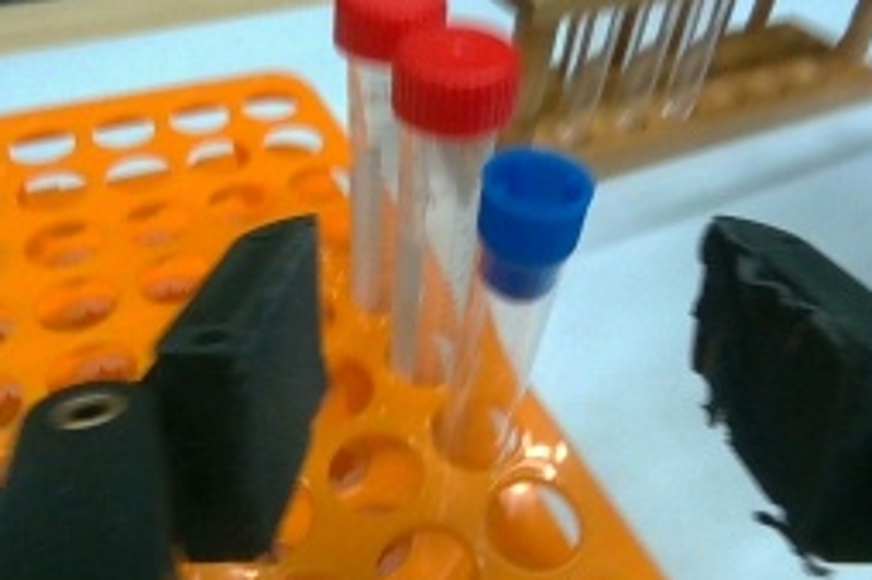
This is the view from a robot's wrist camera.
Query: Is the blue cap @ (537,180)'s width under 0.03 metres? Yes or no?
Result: Yes
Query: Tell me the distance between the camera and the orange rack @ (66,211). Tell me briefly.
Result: The orange rack @ (66,211) sits 0.194 metres from the camera.
